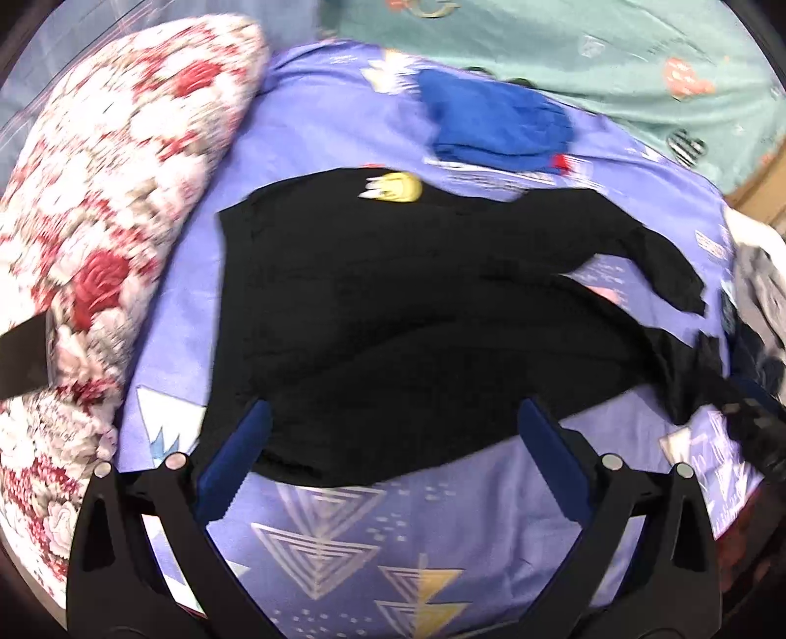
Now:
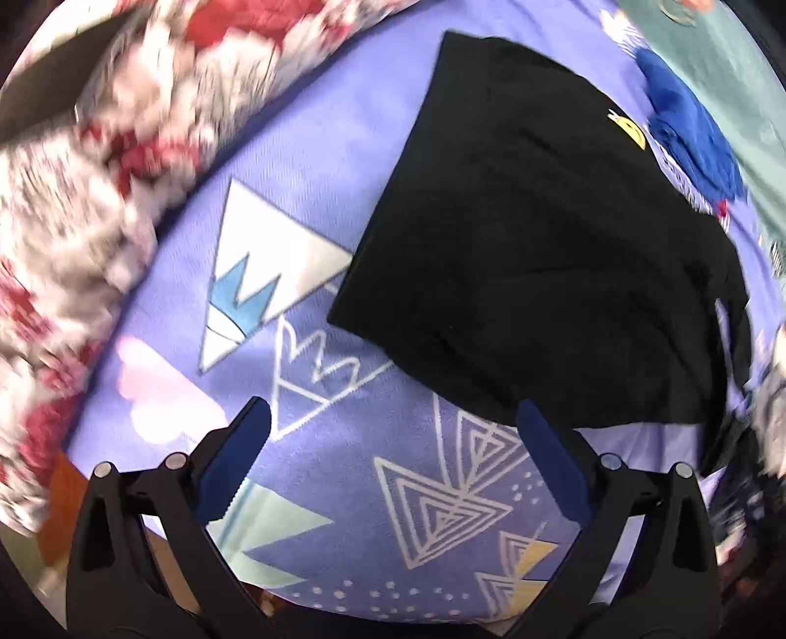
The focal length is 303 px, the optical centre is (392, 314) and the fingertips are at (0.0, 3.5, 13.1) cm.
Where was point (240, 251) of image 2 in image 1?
[158, 426]
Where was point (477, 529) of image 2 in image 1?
[355, 566]
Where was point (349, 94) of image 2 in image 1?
[177, 303]
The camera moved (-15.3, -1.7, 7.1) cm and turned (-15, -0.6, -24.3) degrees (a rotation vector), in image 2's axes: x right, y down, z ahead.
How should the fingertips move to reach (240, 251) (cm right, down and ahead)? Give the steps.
Same point in image 1: (158, 426)
Lens distortion: too large to triangulate
Depth ≈ 14.4 cm
Right of the camera ≈ -8.1 cm
Down from the camera ≈ -3.4 cm
Offset = (right, down, depth) − fingertips = (-8.1, -3.4, 14.4) − (0.0, 3.5, 13.1) = (-8.1, -6.9, 1.3) cm
Would closing now pinch that exact spot? no
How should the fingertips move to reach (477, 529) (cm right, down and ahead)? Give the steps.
Same point in image 1: (355, 566)
Lens distortion: too large to triangulate
Depth ≈ 15.0 cm
Right of the camera ≈ 5.4 cm
Down from the camera ≈ 13.5 cm
Offset = (right, down, depth) − fingertips = (5.4, 13.5, 15.0) − (0.0, 3.5, 13.1) = (5.4, 10.0, 1.9) cm
Would closing now pinch that exact spot? no
